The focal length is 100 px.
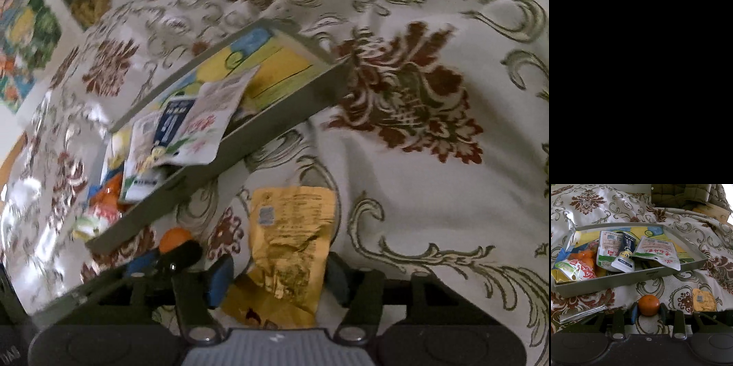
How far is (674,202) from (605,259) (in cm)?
58.5

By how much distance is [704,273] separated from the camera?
0.746 ft

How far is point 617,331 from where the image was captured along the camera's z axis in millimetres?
61

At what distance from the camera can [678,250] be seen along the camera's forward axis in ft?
1.054

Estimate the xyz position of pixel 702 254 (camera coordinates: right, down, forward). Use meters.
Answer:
(0.176, -0.064, 0.266)

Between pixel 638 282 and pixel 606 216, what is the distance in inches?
12.48

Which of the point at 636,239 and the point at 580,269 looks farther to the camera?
the point at 636,239

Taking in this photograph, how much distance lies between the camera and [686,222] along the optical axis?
39.3 cm

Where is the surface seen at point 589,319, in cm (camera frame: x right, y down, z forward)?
(-4.6, 3.8, 7.8)

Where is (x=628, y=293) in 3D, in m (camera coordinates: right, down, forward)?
(-0.024, 0.033, 0.181)

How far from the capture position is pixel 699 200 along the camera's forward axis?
0.377 meters

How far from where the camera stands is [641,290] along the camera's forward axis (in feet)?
0.616

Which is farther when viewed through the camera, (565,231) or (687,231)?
(687,231)

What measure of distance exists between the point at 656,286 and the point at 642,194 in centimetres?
83.1

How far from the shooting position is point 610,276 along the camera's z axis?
15.2cm

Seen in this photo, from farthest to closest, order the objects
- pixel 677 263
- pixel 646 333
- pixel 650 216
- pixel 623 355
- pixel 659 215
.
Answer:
pixel 659 215, pixel 650 216, pixel 677 263, pixel 646 333, pixel 623 355

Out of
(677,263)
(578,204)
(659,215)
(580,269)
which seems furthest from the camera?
(659,215)

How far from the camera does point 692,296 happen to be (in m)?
0.174

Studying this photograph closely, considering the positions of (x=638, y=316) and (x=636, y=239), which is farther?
(x=636, y=239)

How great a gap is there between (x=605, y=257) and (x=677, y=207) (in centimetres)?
57.0

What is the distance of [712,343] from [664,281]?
0.563ft

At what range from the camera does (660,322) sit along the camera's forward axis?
0.444ft

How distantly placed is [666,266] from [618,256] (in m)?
0.089
